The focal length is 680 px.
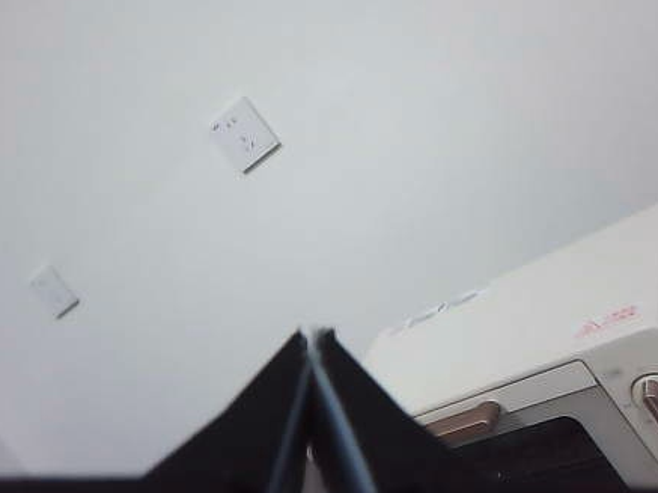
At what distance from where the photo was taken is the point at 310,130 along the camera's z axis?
92.5cm

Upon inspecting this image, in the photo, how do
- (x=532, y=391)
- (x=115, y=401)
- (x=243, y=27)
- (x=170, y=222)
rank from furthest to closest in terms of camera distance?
(x=115, y=401) > (x=170, y=222) > (x=243, y=27) > (x=532, y=391)

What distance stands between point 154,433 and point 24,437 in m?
0.337

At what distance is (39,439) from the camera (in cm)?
144.1

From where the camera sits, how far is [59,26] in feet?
3.289

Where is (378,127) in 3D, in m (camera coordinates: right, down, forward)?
(0.066, -0.157, 0.889)

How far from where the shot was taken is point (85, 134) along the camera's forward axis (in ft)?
3.502

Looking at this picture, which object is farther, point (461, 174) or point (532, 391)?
point (461, 174)

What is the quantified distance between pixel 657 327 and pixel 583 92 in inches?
15.83

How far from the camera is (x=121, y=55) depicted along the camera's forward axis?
3.230 ft

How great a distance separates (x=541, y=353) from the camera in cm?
52.7

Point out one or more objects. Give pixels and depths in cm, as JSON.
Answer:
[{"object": "oven", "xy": [577, 361], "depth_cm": 49.8}]

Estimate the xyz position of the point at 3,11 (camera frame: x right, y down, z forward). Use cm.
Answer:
(-50.0, -36.2, 102.6)

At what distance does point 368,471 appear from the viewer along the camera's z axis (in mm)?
84

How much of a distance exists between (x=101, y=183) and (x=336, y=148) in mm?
417

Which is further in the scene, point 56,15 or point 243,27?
point 56,15

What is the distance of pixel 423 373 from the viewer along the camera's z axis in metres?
0.634

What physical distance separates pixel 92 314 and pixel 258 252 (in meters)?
0.385
